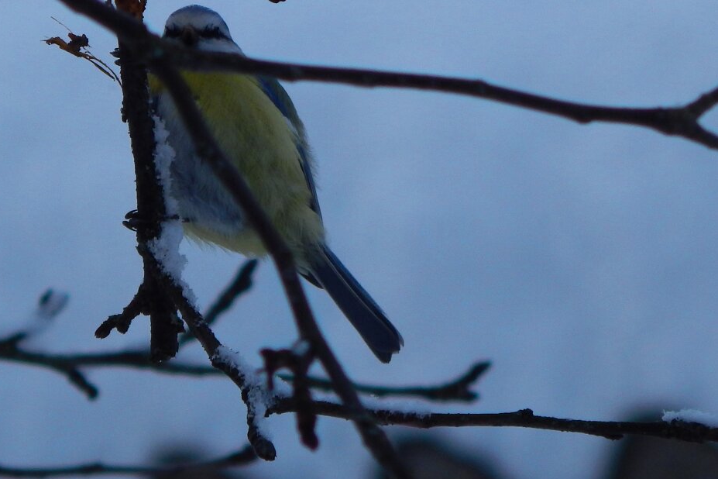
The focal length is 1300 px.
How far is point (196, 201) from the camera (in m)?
0.339
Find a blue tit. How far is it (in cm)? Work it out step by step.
Location: (263, 169)
Edges: (166, 22), (382, 360)
Size in pixels = √((382 - 166)² + (360 - 22)²) = 401 px
Real size ≈ 10.8 cm
Depth = focal length × real size / size in pixels = 1300 × 10.8 / 401 = 35.0 cm
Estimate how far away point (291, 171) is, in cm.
35.1
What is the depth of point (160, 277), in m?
0.267
